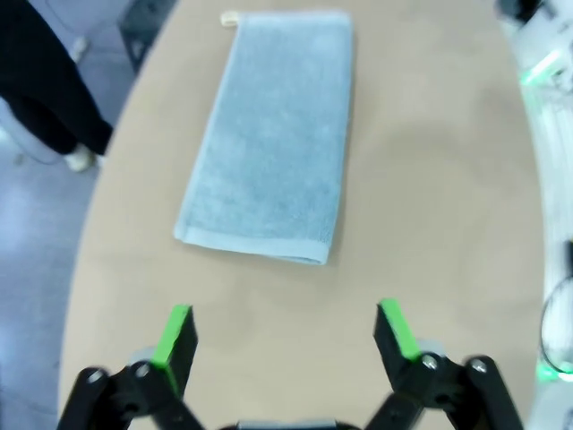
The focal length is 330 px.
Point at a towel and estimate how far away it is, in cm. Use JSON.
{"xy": [263, 193], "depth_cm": 35.5}
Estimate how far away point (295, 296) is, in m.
0.329
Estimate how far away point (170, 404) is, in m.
0.078
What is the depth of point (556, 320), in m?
0.443
